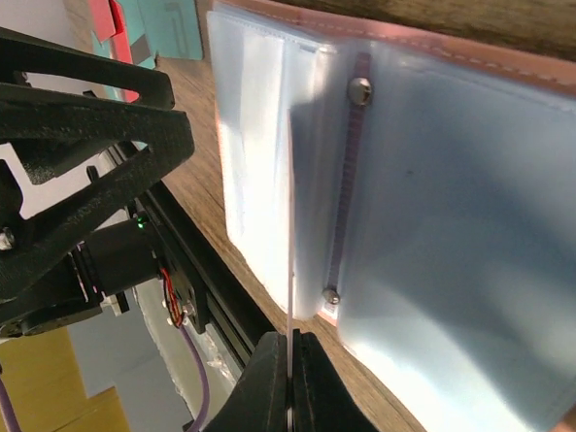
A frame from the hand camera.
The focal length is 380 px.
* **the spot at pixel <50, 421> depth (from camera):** 3055 millimetres
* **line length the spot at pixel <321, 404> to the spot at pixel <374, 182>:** 53 millimetres
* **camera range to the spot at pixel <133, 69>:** 158 millimetres
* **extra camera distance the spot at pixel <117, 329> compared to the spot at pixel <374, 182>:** 3469 millimetres
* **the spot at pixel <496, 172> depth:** 68 millimetres
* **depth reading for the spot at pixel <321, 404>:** 61 millimetres
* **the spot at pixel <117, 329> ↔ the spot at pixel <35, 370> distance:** 722 millimetres
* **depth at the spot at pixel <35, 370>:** 3270 millimetres
